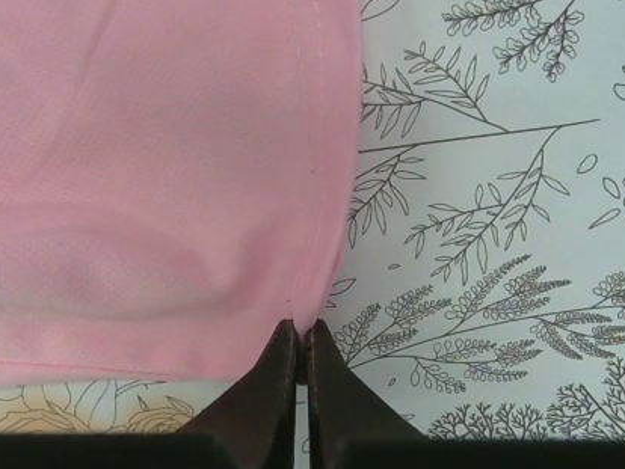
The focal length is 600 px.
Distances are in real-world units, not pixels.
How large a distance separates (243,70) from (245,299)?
0.204 ft

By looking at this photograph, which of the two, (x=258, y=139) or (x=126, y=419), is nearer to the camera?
(x=258, y=139)

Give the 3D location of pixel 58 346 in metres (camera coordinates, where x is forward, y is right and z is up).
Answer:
(0.168, -0.073, -0.032)

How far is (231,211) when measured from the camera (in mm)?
161

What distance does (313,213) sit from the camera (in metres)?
0.162

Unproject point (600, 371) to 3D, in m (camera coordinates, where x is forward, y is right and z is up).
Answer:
(0.171, 0.084, -0.040)

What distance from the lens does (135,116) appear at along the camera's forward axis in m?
0.157

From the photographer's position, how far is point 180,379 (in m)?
0.174

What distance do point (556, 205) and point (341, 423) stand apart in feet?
0.354

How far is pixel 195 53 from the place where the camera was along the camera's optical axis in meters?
0.154

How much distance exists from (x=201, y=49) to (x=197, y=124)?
19mm

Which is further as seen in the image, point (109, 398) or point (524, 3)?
point (109, 398)

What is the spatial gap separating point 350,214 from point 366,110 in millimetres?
28

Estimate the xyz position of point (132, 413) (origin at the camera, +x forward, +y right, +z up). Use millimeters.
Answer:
(178, -55, -55)

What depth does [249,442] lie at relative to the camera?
0.244ft

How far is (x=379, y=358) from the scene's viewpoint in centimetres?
17.2

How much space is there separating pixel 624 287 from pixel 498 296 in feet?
0.115

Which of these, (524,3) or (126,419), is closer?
(524,3)

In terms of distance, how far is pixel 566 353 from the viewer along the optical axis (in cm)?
17.0

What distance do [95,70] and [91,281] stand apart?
5.6cm

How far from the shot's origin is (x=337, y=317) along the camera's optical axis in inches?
6.72
